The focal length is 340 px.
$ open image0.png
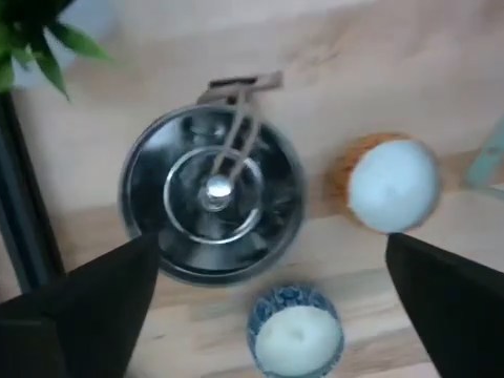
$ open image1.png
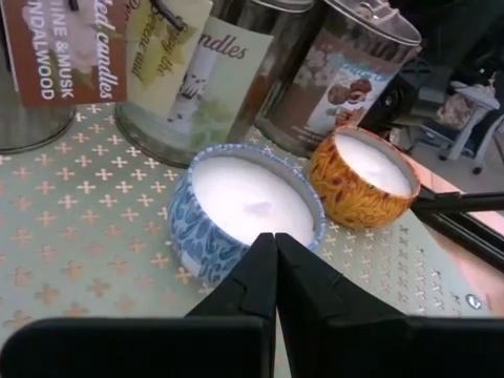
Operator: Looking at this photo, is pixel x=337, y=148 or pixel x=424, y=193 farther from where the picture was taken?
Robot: Pixel x=424, y=193 is further.
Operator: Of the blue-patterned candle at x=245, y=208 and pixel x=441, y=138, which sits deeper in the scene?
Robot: Pixel x=441, y=138.
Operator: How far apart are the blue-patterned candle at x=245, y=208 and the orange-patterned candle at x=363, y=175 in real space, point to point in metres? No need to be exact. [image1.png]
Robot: Roughly 0.08 metres in a straight line.
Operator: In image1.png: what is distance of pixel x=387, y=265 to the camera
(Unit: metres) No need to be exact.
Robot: That's 0.20 metres.
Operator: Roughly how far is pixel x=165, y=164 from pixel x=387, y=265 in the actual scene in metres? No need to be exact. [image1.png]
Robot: Straight line: 0.14 metres.
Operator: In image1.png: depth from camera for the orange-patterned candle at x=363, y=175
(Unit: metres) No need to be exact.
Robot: 0.19 metres, roughly.
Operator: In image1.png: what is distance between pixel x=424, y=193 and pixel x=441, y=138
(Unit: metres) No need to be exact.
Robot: Roughly 1.80 metres.
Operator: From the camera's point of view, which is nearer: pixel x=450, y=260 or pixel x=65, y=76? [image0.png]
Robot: Pretty sure it's pixel x=450, y=260.
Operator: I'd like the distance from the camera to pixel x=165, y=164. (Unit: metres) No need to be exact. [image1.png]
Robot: 0.18 metres.
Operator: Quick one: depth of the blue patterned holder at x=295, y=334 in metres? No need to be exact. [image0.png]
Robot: 0.23 metres.
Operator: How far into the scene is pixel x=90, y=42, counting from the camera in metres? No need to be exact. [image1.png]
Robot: 0.11 metres or so.
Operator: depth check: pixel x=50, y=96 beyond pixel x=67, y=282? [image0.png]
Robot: Yes
